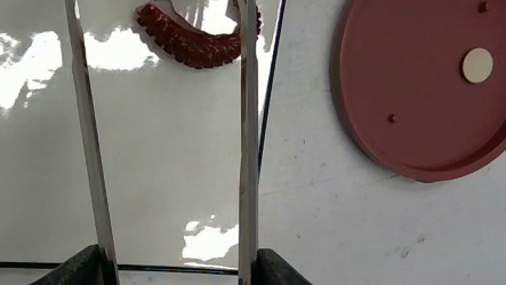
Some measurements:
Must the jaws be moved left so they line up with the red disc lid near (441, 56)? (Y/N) N
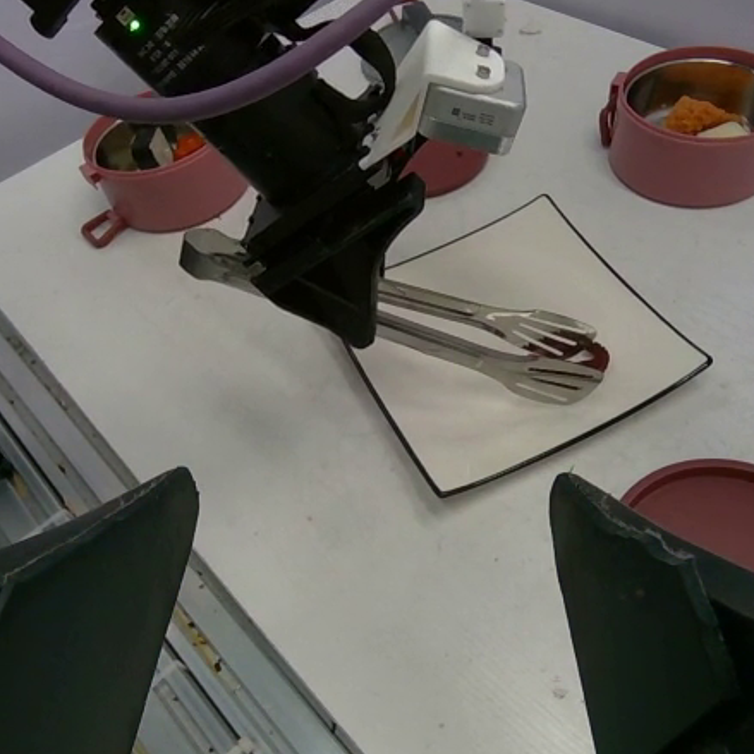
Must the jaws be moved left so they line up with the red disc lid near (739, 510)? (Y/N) N
